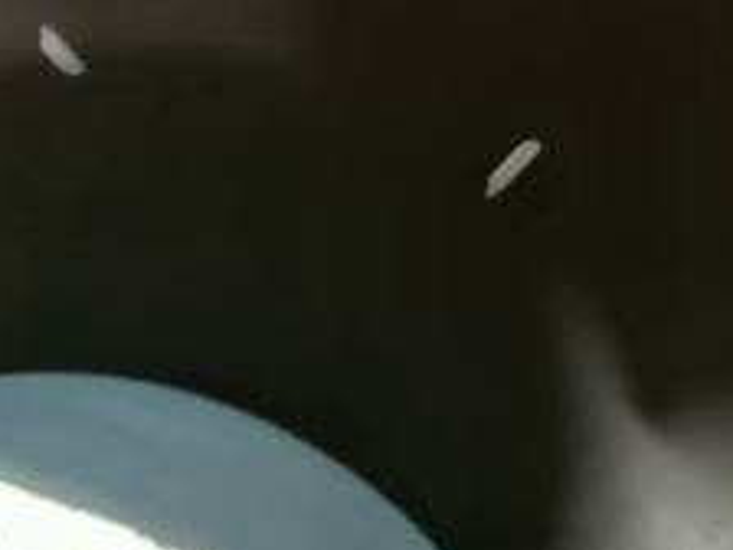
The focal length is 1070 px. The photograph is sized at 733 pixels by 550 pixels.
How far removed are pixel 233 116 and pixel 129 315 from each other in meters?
0.025

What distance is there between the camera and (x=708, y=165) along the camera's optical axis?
0.104m

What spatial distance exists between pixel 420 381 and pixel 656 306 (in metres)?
0.026

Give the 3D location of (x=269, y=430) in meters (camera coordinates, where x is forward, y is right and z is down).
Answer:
(0.117, -0.010, 0.017)

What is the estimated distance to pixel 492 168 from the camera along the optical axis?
0.108 meters

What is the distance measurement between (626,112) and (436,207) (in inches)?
0.85

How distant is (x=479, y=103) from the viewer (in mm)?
107

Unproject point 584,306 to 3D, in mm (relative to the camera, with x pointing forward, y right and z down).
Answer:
(109, 23, 3)

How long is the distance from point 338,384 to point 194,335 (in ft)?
0.053

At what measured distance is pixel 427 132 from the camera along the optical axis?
0.355 feet

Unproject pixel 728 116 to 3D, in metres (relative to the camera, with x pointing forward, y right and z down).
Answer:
(0.102, 0.036, -0.016)

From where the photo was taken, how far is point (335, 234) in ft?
0.369

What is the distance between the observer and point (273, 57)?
109mm

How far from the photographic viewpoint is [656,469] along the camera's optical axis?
11.2 centimetres

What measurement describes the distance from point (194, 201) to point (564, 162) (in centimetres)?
3.9

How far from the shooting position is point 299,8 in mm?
108

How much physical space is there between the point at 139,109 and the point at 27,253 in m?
0.020

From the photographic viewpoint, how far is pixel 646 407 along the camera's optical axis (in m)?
0.111
